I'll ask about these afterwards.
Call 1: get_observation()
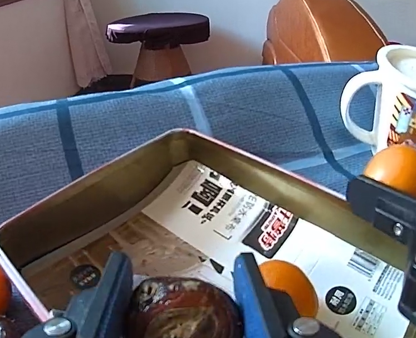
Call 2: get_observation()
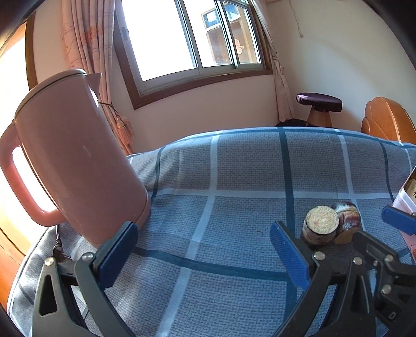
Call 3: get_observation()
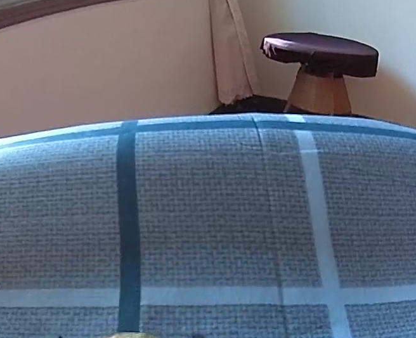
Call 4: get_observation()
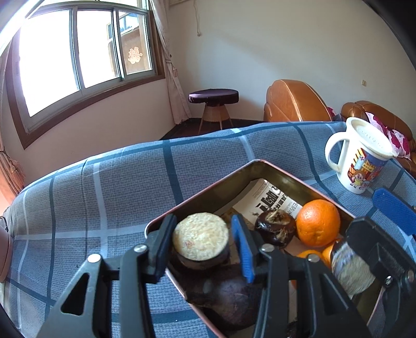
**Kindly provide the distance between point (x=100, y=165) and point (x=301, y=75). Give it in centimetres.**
I get 245.3 centimetres.

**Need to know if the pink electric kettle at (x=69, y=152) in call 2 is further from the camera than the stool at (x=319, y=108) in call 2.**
no

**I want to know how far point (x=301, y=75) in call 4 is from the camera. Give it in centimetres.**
Depth: 153.8 centimetres.

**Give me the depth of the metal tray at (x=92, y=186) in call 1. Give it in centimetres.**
The metal tray at (x=92, y=186) in call 1 sits about 19.7 centimetres away.

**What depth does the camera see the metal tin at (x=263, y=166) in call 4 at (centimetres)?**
Maybe 18.0 centimetres.

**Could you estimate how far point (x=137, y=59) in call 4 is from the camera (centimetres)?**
I'd estimate 138.0 centimetres.

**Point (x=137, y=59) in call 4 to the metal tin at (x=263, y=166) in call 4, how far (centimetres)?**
Around 201.4 centimetres.

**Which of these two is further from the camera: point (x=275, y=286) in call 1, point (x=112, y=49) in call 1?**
The farther one is point (x=112, y=49) in call 1.

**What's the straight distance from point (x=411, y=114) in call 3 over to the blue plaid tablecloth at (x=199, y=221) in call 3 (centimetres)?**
Just about 241.1 centimetres.

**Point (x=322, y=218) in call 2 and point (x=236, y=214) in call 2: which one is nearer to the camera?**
Point (x=322, y=218) in call 2 is nearer.

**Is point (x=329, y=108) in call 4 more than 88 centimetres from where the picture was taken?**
yes

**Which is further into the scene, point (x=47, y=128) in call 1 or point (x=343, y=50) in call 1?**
point (x=343, y=50) in call 1

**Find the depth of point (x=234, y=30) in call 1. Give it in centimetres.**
The depth is 224.8 centimetres.

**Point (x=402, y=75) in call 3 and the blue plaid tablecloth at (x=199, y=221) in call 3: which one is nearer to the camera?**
The blue plaid tablecloth at (x=199, y=221) in call 3 is closer to the camera.

